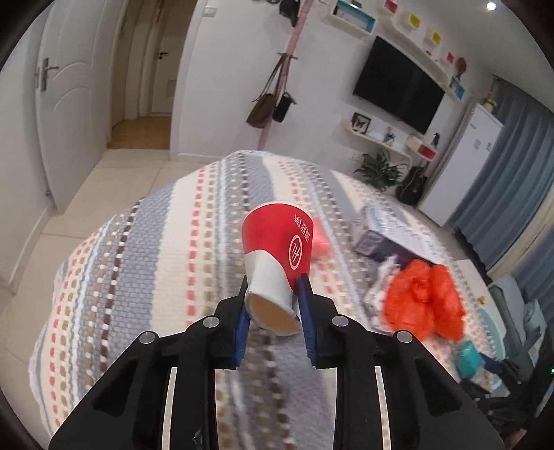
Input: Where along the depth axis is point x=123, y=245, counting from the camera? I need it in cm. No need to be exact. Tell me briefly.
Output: From where the picture was taken, point x=123, y=245 is about 17 cm away.
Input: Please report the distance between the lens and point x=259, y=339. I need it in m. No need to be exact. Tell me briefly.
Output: Along the camera's viewing axis, point x=259, y=339 is 0.16 m out.
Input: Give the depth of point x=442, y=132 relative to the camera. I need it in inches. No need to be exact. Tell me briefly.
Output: The estimated depth of point x=442, y=132 from the camera is 73 in.
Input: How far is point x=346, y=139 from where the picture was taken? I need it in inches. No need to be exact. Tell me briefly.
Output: Relative to the camera, point x=346, y=139 sits at a depth of 71 in.
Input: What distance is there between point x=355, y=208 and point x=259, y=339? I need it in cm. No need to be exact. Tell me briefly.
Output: A string stretched from point x=355, y=208 to point x=259, y=339 would measure 25 cm.
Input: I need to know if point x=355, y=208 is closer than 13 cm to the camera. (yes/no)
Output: no
